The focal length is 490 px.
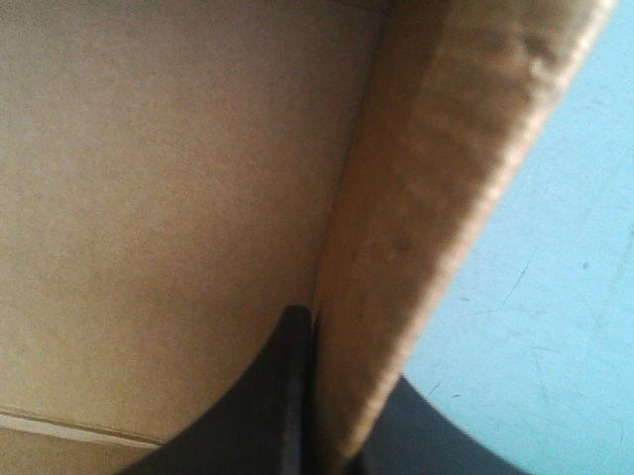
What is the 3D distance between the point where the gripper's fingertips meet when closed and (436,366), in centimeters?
18.1

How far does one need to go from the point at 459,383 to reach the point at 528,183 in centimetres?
12.2

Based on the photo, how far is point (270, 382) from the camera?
84 millimetres

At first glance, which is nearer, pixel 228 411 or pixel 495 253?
pixel 228 411

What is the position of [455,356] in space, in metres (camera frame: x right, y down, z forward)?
(0.080, 0.082, 0.282)

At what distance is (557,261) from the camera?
0.287 meters

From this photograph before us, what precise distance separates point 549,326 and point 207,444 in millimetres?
270

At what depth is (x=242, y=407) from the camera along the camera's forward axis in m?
0.076

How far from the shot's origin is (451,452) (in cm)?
6.4

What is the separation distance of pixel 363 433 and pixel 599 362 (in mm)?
275

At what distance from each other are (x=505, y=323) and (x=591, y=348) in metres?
0.053

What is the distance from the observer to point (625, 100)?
29.0 cm

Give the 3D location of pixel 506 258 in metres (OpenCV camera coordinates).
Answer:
(0.111, 0.026, 0.286)

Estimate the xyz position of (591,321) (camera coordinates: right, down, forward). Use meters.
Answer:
(0.161, 0.062, 0.288)

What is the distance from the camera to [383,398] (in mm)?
77

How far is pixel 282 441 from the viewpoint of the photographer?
0.066 m

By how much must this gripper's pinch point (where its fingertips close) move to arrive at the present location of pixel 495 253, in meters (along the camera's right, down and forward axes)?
(0.103, -0.009, 0.163)

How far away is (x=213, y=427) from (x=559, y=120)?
0.924ft

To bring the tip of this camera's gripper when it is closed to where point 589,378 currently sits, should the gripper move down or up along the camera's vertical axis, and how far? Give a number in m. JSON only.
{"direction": "down", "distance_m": 0.063}

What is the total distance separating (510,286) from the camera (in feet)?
0.937

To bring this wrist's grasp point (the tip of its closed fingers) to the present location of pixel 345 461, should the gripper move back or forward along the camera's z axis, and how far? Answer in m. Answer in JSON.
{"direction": "back", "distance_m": 0.047}

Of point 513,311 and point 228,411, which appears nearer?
point 228,411

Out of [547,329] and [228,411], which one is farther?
[547,329]

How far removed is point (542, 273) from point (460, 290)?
0.049m

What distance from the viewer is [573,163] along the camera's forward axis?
0.945ft
